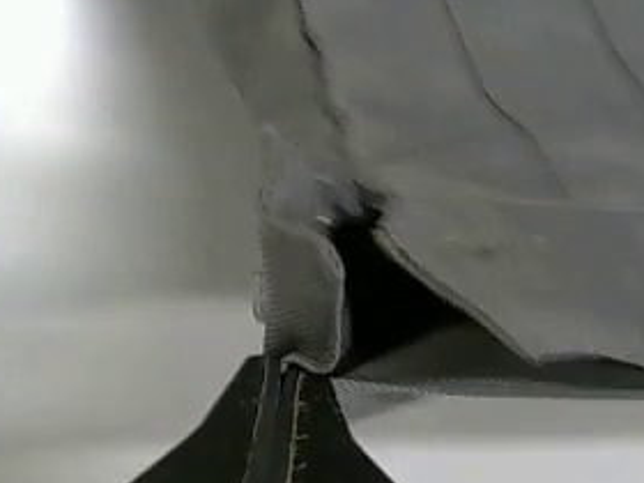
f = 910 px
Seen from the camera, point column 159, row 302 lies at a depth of 29.1 cm.
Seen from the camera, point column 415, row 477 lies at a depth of 33.8 cm.
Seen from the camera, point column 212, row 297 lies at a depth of 29.8 cm.
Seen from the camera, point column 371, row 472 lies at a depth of 9.4 cm.
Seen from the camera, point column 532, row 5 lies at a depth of 25.9 cm.
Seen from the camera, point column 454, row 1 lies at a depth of 24.6 cm.
